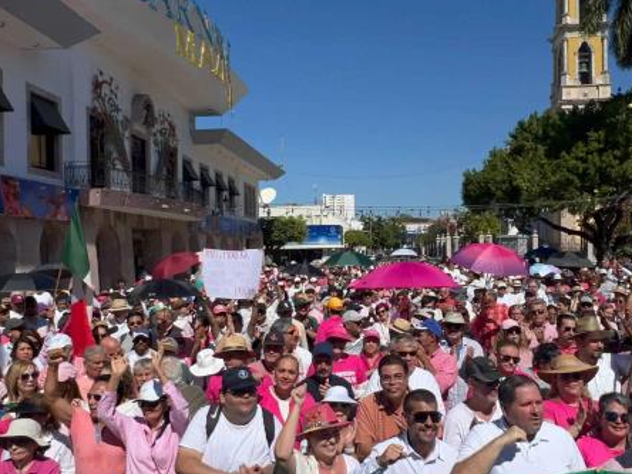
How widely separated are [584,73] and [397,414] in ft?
213

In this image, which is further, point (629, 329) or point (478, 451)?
point (629, 329)

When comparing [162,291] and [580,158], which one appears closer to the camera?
[162,291]

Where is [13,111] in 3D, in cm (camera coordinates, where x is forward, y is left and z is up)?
(2075, 740, 305)

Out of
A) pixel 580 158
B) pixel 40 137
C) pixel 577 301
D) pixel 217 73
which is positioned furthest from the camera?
pixel 580 158

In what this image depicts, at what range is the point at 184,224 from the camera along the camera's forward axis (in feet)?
121

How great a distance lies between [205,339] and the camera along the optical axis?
9.57 meters

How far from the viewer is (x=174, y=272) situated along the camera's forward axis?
16595mm

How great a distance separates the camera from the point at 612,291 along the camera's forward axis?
15.3 m

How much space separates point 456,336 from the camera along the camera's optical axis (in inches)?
344

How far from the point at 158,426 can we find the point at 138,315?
24.5 ft

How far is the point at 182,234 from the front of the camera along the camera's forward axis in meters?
36.7

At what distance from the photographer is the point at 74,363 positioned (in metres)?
7.57

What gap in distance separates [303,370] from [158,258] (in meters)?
26.7

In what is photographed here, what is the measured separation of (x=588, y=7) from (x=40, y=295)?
25.4m

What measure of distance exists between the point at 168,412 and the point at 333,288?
13.7 m

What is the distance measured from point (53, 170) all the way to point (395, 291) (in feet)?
37.1

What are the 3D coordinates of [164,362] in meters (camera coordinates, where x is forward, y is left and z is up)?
(6.05, 1.09, -0.91)

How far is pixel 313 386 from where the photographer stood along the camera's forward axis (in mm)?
5486

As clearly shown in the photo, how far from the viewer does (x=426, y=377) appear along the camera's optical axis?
6.00 metres

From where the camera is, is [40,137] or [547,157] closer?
[40,137]

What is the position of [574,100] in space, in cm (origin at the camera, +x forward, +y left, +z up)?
(6392, -1983, 1045)

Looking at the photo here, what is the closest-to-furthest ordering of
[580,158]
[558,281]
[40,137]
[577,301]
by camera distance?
1. [577,301]
2. [558,281]
3. [40,137]
4. [580,158]
